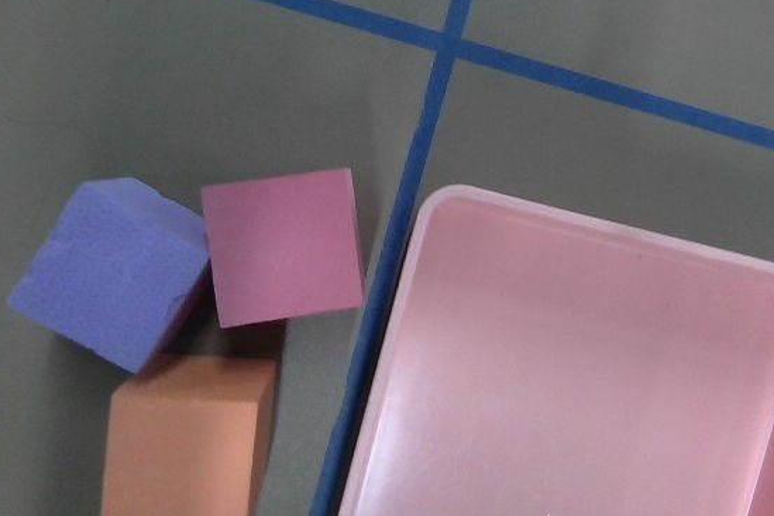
Does a band rising from the image's bottom edge touch the purple cube located at x=117, y=275 before it touches the orange cube located at x=192, y=418? -> no
For the longest reach from an image edge to the pink tray located at x=590, y=381, should the arm enter from the right or left edge? -> left
Which way should I push the purple cube located at x=117, y=275 to get it farther from the magenta cube located at x=279, y=233: right or left, from the camera's view? -> left
Put a dot at the midpoint of the magenta cube located at x=279, y=233 and the purple cube located at x=117, y=275: is the magenta cube located at x=279, y=233 to the dot's left or right? -> right
